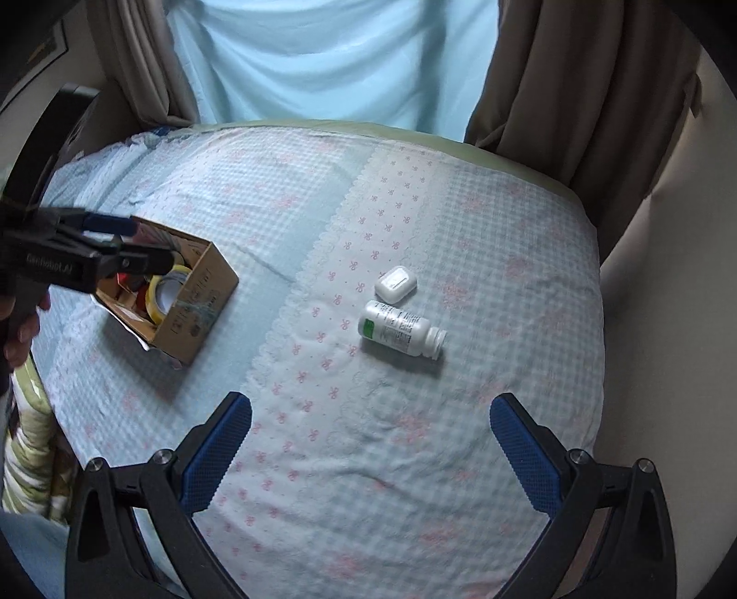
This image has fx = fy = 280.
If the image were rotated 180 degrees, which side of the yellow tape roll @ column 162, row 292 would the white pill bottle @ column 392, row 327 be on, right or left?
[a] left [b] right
a
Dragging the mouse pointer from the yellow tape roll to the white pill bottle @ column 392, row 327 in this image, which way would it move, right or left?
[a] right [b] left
a
